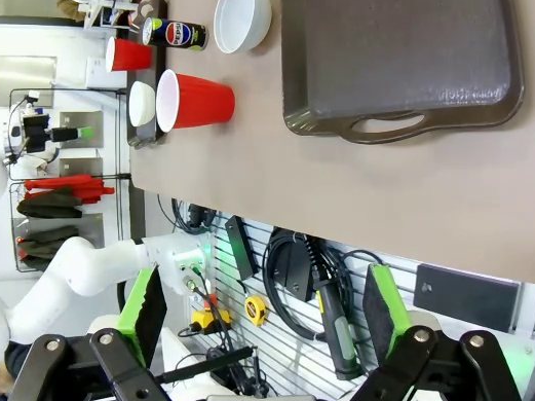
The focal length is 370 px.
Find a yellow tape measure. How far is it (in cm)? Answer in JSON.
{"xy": [255, 305], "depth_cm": 80.6}
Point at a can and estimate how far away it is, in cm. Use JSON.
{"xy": [163, 33], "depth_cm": 62.6}
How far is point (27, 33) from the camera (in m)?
3.16
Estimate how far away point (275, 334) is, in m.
0.77
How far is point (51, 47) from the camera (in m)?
3.33
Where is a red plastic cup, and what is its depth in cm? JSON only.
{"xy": [188, 101], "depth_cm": 54.3}
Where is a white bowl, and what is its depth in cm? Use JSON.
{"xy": [231, 15], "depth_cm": 55.0}
